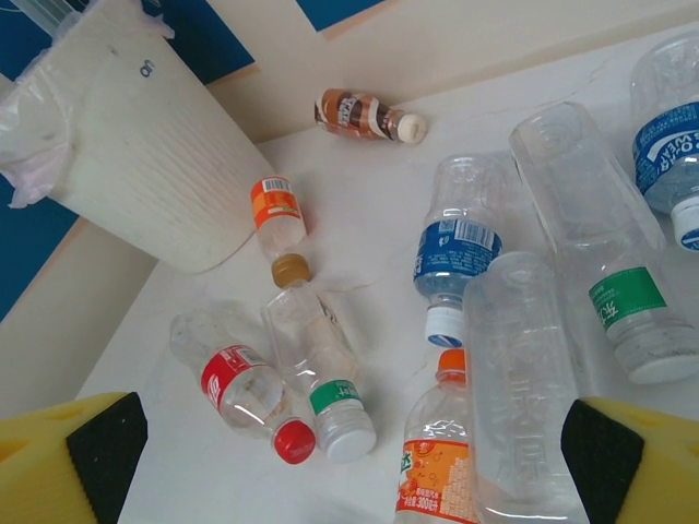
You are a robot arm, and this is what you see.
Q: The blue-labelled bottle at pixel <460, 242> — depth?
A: 31.4 cm
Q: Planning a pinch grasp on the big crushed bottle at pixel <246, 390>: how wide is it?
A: 5.9 cm
